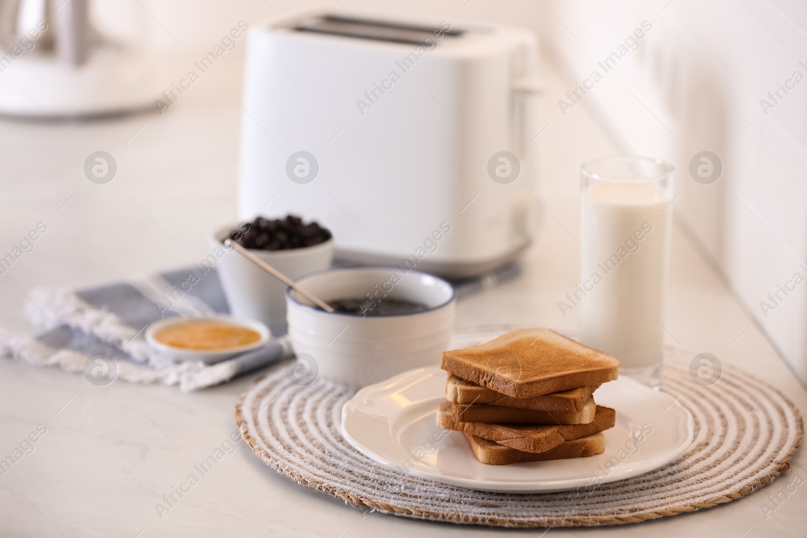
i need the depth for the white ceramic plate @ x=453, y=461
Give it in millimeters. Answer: 890 mm
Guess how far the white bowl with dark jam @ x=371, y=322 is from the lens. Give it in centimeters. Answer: 100.1 cm
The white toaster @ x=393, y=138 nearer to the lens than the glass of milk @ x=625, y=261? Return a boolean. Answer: false
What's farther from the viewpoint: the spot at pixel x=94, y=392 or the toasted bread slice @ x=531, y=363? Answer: the spot at pixel x=94, y=392
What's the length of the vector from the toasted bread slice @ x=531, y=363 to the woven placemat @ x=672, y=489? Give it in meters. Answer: 0.119 m
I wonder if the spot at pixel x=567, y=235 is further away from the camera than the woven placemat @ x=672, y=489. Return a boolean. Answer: true
